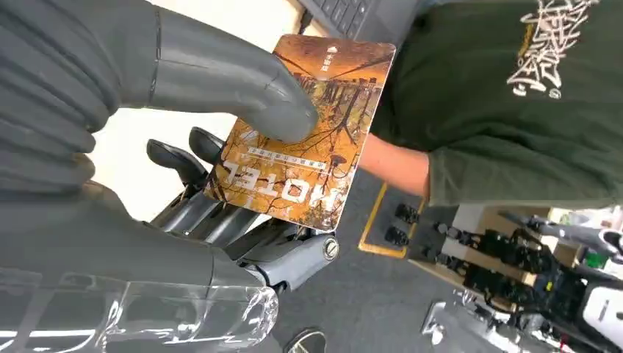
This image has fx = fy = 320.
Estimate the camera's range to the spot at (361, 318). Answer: 2170 millimeters
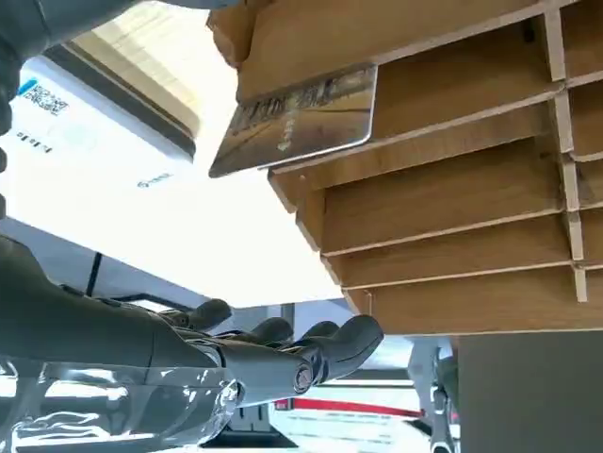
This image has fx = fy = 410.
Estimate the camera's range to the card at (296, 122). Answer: 127 millimeters
